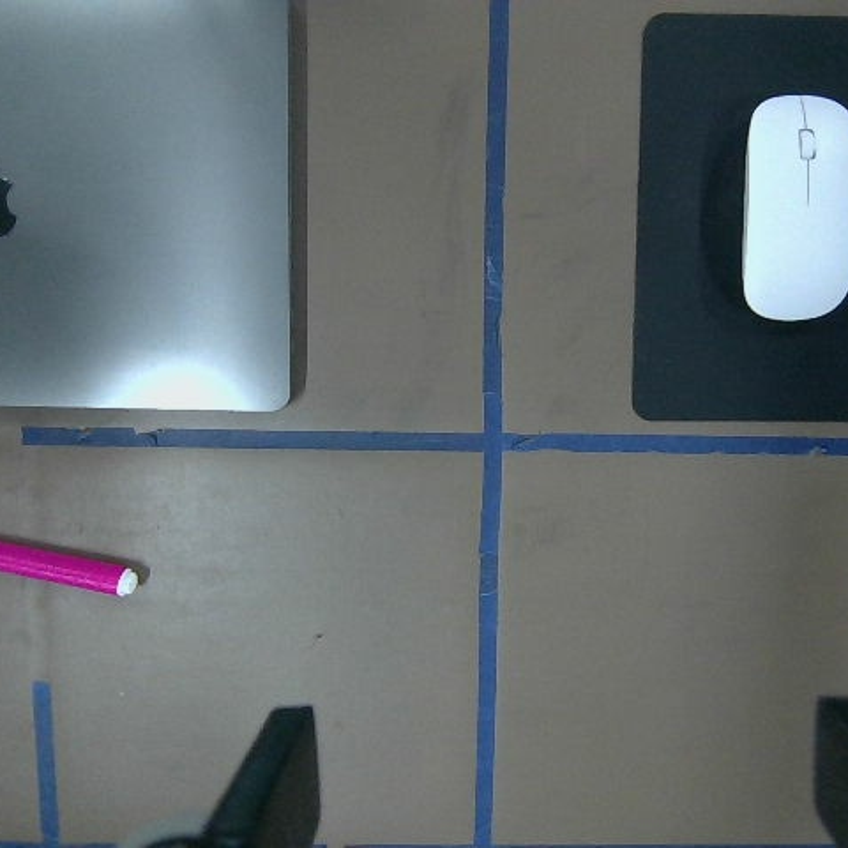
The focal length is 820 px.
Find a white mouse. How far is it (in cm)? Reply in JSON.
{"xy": [804, 151], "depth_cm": 40.3}
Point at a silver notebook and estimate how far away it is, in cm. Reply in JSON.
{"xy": [110, 133], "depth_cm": 41.0}
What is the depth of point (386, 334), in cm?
43.4
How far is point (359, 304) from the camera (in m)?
0.43
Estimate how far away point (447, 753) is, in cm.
46.6
